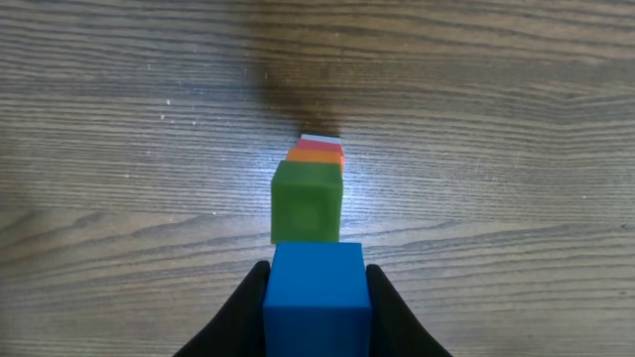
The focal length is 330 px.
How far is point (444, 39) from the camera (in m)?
0.194
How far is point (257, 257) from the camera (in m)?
0.246
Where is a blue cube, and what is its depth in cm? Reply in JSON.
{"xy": [317, 296], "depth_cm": 7.8}
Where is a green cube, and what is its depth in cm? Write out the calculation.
Position in the image: (309, 202)
Opposite edges: (272, 202), (340, 202)
Size in the image = 340 − 272 = 68 px
True size ≈ 2.6 cm
Depth = focal length × true size / size in the image = 330 × 2.6 / 68 = 12.6 cm
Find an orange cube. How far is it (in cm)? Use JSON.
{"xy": [317, 155], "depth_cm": 15.5}
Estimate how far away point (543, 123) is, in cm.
21.0
